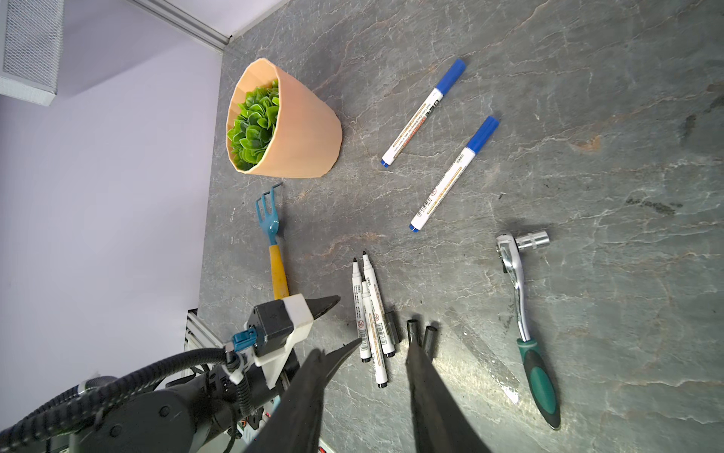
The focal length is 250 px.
Q1. After rotating the image 180 degrees, does the blue cap located at (456, 70) appear to the left of the yellow-handled rake?
A1. Yes.

Q2. If a pan meant to centre the green-handled ratchet went the right way but far too far, which edge of the view would the green-handled ratchet drift toward, left or right?
A2. Left.

Q3. From the camera, which is not to the right of the other, the green-handled ratchet or the yellow-handled rake?
A3. The yellow-handled rake.

Q4. Would the yellow-handled rake need a longer hook than the green-handled ratchet to pull it in to the camera?
A4. Yes.

Q5. If someone wants to set a spoon beside the blue cap located at (456, 70) on the side opposite the gripper, which side, left or right, in the camera's view should they use?
A5. Right.

Q6. Advising a photographer using on-camera flash on two matching objects: which risks being underexposed, the yellow-handled rake or the green-handled ratchet?
A6. The yellow-handled rake.

